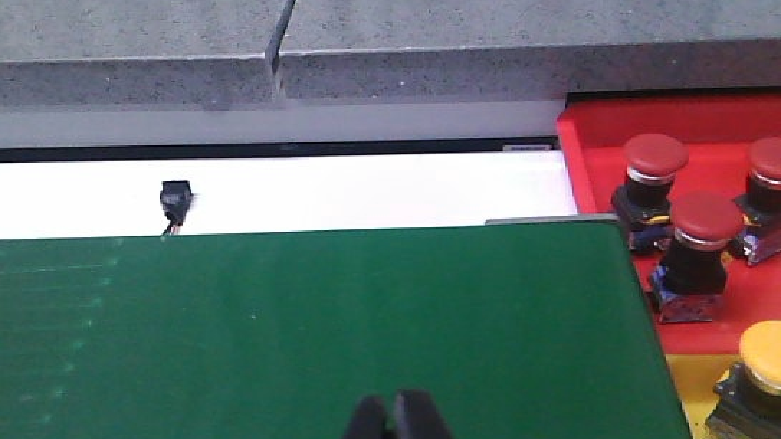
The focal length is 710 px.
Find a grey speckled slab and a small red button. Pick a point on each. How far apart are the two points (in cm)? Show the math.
Grey speckled slab: at (458, 13), depth ≈ 55.2 cm
Small red button: at (653, 154), depth ≈ 43.2 cm
Gap across the image ≈ 16.5 cm
Depth gap = 55.2 - 43.2 = 12.0 cm
Total distance = √(gap across the image² + depth gap²) = √(16.5² + 12.0²) = 20.4 cm
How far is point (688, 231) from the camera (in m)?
0.385
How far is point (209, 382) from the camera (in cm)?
33.6
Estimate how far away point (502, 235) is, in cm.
39.8
